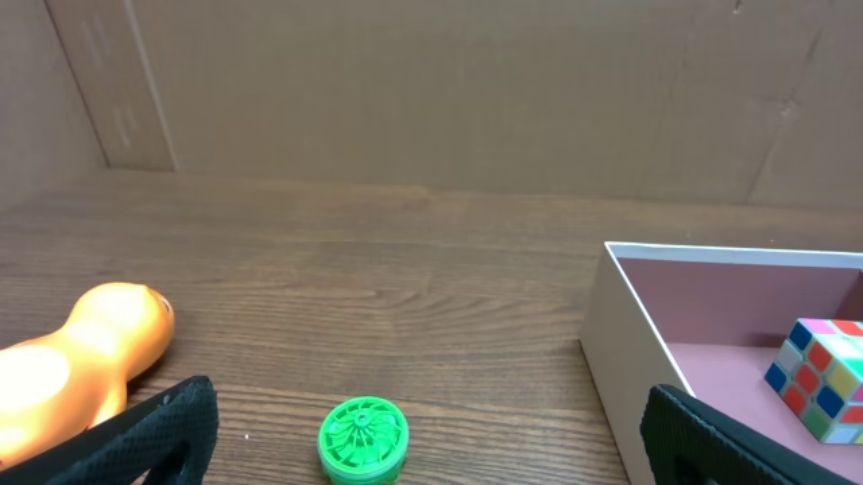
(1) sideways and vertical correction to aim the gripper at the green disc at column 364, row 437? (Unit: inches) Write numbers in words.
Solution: Left two inches / down five inches
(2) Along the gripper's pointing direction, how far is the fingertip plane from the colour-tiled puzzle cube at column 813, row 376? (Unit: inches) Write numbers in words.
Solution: Six inches
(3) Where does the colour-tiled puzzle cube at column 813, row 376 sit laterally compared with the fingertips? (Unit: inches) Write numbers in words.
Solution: Right ten inches
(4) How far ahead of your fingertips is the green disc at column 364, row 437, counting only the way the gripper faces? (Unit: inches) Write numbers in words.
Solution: Four inches
